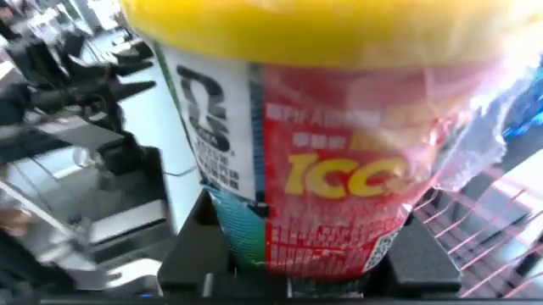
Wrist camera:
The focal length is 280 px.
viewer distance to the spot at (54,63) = 47.4 cm
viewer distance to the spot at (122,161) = 58.1 cm
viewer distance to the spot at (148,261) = 46.9 cm
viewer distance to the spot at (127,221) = 51.4 cm
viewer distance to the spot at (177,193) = 148.8 cm
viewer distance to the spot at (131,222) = 51.2 cm
